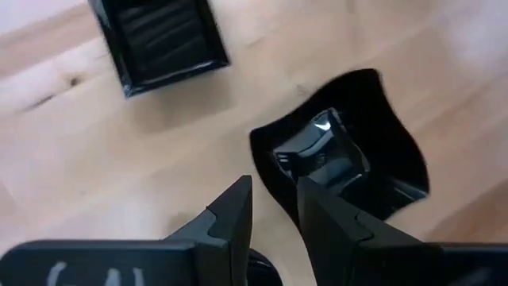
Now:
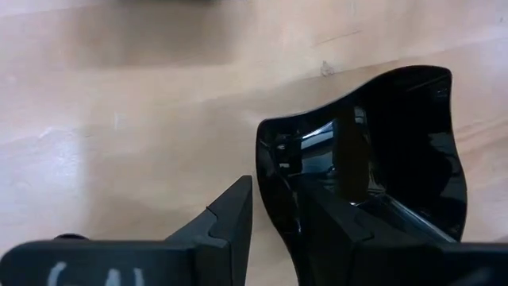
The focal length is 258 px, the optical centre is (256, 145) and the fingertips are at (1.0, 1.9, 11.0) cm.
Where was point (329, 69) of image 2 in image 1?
[303, 89]
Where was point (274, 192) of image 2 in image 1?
[283, 189]
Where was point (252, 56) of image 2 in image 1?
[246, 97]
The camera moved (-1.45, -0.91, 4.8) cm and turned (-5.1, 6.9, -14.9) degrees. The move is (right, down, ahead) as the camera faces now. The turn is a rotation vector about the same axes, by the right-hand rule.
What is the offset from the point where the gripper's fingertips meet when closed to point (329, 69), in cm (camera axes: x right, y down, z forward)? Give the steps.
In image 1: (303, 89)
Lens distortion: small
Corrected for the turn = (303, 89) rotated by (5.1, -6.9, 14.9) degrees = (288, 76)
Parallax in x = 288 - 329 = -41 px
Pixels from centre = 288 - 256 = 32 px
Depth = (focal length × move right - pixels from centre × move ahead) / parallax = (258 × (-1.45) - 32 × 4.8) / (-41) = (-374.1 - 153.6) / (-41) = -527.7 / (-41) = 12.9 cm
Right of the camera = (x - centre x) × depth / focal length = (329 - 256) × 12.9 / 258 = 3.7 cm
Down from the camera = (y - centre y) × depth / focal length = (69 - 145) × 12.9 / 258 = -3.8 cm
Offset = (right, down, depth) - fingertips = (3.7, -3.8, 12.9) - (1.0, 1.9, 11.0) = (2.7, -5.7, 1.9) cm
Between the fingers? no
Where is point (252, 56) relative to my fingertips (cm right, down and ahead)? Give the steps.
In image 1: (246, 97)
Lens distortion: small
Corrected for the turn = (246, 97) rotated by (5.1, -6.9, 14.9) degrees = (231, 67)
Parallax in x = 231 - 252 = -21 px
Pixels from centre = 231 - 256 = -25 px
Depth = (focal length × move right - pixels from centre × move ahead) / parallax = (258 × (-1.45) - (-25) × 4.8) / (-21) = (-374.1 - (-120)) / (-21) = -254.1 / (-21) = 12.1 cm
Right of the camera = (x - centre x) × depth / focal length = (252 - 256) × 12.1 / 258 = -0.2 cm
Down from the camera = (y - centre y) × depth / focal length = (56 - 145) × 12.1 / 258 = -4.2 cm
Offset = (right, down, depth) - fingertips = (-0.2, -4.2, 12.1) - (1.0, 1.9, 11.0) = (-1.2, -6.1, 1.1) cm
Between the fingers? no
